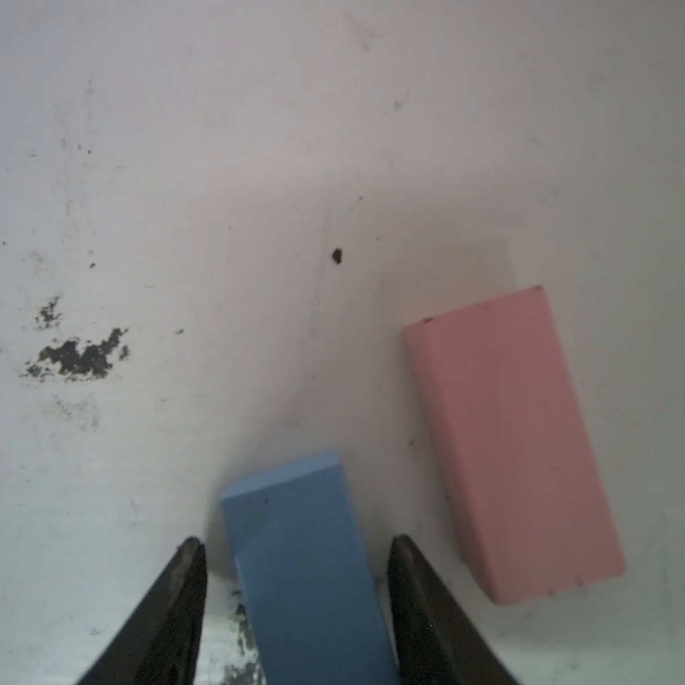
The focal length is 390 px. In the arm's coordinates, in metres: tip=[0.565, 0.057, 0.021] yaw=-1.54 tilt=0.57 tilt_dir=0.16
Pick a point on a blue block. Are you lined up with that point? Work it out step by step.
Blue block: at (303, 564)
Spot straight below the gripper: (298, 557)
Offset right in the image ~ 0.001 m
Offset up in the image ~ 0.004 m
Image right, in the arm's axes = (cos(yaw), sin(yaw)) = (cos(-1.54), sin(-1.54)) = (0.031, -1.000)
Image up, in the arm's axes = (-sin(yaw), cos(yaw)) = (1.000, 0.031)
Move = offset right * image right + offset up * image up = 0.001 * (0.031, -1.000) + 0.004 * (1.000, 0.031) = (0.004, -0.001) m
New position = tip + move = (0.565, 0.057) + (0.004, -0.001) = (0.569, 0.056) m
Distance to move = sqrt(0.004**2 + (-0.001)**2) = 0.004 m
Lined up (within 0.02 m)? 0.004 < 0.02, so yes
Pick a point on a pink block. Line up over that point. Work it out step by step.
Pink block: at (512, 439)
Spot straight below the gripper: (298, 557)
Offset right in the image ~ 0.047 m
Offset up in the image ~ 0.030 m
Image right, in the arm's axes = (cos(yaw), sin(yaw)) = (cos(-1.54), sin(-1.54)) = (0.031, -1.000)
Image up, in the arm's axes = (-sin(yaw), cos(yaw)) = (1.000, 0.031)
Move = offset right * image right + offset up * image up = 0.047 * (0.031, -1.000) + 0.030 * (1.000, 0.031) = (0.031, -0.046) m
New position = tip + move = (0.565, 0.057) + (0.031, -0.046) = (0.596, 0.011) m
Distance to move = sqrt(0.031**2 + (-0.046)**2) = 0.055 m
Lined up already (within 0.02 m)? 0.055 >= 0.02, so no
